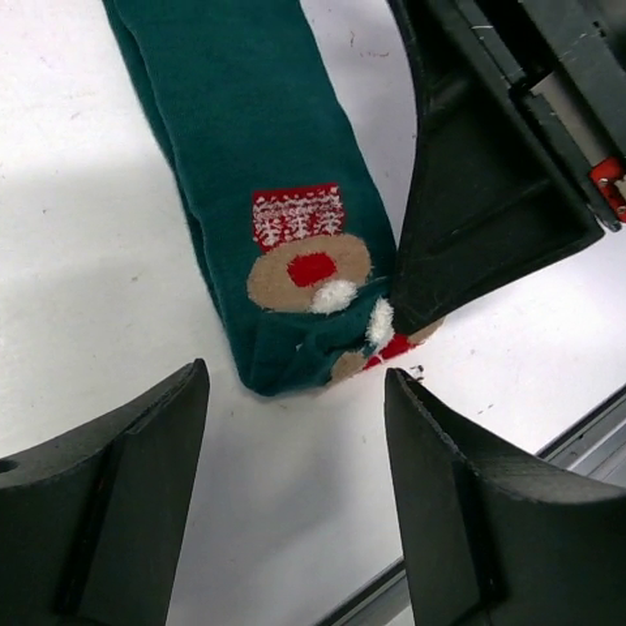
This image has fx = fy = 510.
- range to the dark teal sock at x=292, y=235: 196 mm
- side offset from the gripper to the dark teal sock: 4 mm left
